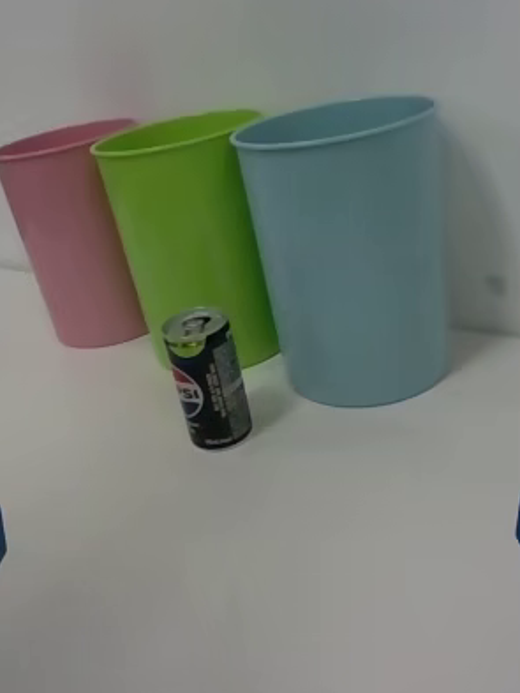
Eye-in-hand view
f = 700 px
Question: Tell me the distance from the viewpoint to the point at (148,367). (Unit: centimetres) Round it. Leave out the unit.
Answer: 71

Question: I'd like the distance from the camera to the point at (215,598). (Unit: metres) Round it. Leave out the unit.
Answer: 0.42

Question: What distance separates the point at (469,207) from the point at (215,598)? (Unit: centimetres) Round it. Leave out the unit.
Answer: 39

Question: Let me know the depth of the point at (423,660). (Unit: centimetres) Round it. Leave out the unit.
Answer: 36

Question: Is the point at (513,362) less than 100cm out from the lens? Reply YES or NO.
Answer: YES

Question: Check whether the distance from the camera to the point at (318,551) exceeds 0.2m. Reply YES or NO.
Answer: YES

